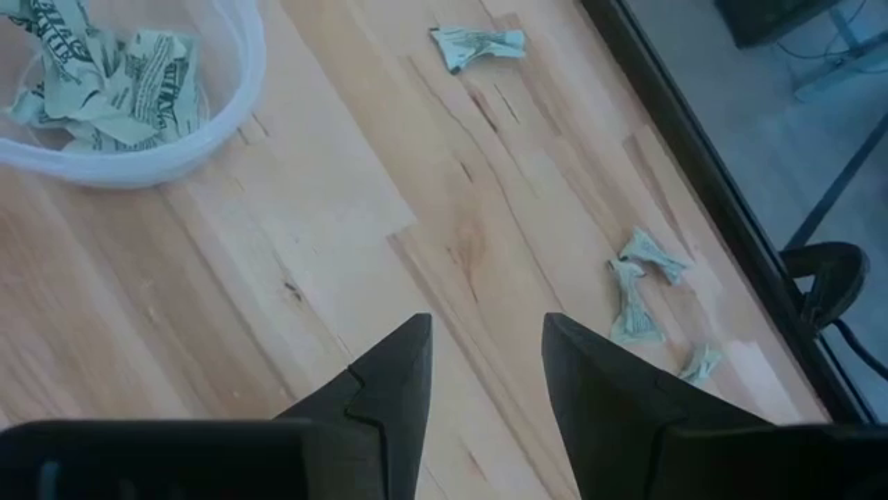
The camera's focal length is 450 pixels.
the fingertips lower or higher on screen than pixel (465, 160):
Lower
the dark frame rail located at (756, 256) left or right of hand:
Right
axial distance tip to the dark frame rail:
23 cm
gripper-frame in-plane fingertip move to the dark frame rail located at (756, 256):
Right 23 cm, then down 7 cm
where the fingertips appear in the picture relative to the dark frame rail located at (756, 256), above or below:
Below
